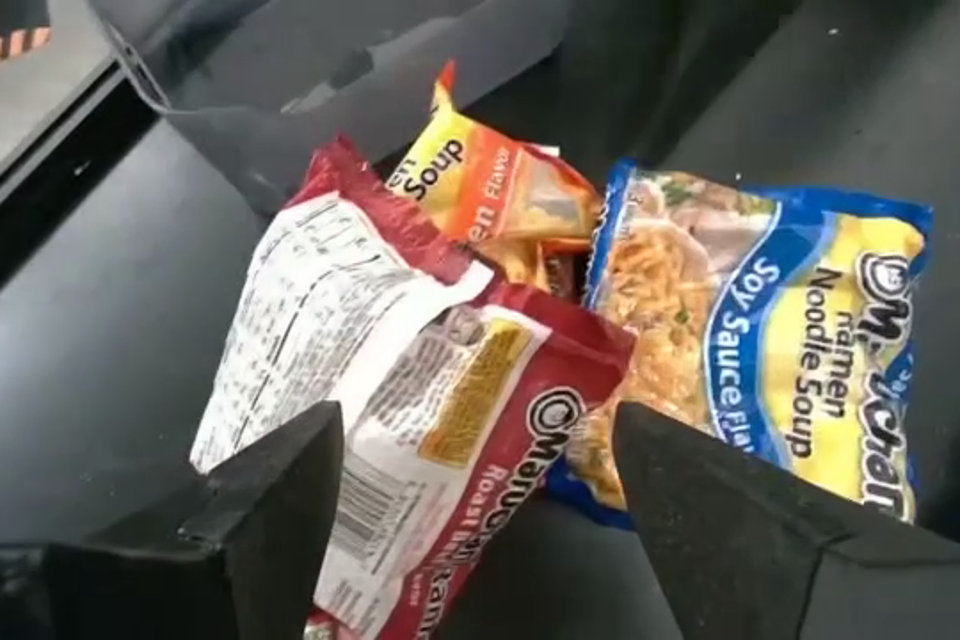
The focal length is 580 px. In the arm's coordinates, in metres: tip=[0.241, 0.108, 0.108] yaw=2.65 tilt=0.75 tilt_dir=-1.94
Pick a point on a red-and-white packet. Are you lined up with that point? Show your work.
Red-and-white packet: at (464, 365)
Spot straight below the gripper: (485, 460)
Gap right in the image ~ -0.004 m
Gap up in the image ~ 0.020 m
Image right, in the arm's axes = (cos(yaw), sin(yaw)) = (cos(2.65), sin(2.65)) = (-0.882, 0.472)
Image up, in the arm's axes = (-sin(yaw), cos(yaw)) = (-0.472, -0.882)
Move = gap right * image right + gap up * image up = -0.004 * (-0.882, 0.472) + 0.020 * (-0.472, -0.882) = (-0.006, -0.020) m
New position = tip + move = (0.241, 0.108) + (-0.006, -0.020) = (0.235, 0.088) m
Distance to move = sqrt((-0.006)**2 + (-0.020)**2) = 0.021 m
Lined up (within 0.02 m)? 0.021 >= 0.02, so no
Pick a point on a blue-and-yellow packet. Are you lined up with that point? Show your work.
Blue-and-yellow packet: at (756, 281)
Spot straight below the gripper: (485, 460)
Gap right in the image ~ 0.097 m
Gap up in the image ~ 0.067 m
Image right, in the arm's axes = (cos(yaw), sin(yaw)) = (cos(2.65), sin(2.65)) = (-0.882, 0.472)
Image up, in the arm's axes = (-sin(yaw), cos(yaw)) = (-0.472, -0.882)
Move = gap right * image right + gap up * image up = 0.097 * (-0.882, 0.472) + 0.067 * (-0.472, -0.882) = (-0.117, -0.013) m
New position = tip + move = (0.241, 0.108) + (-0.117, -0.013) = (0.124, 0.095) m
Distance to move = sqrt((-0.117)**2 + (-0.013)**2) = 0.118 m
Lined up (within 0.02 m)? 0.118 >= 0.02, so no
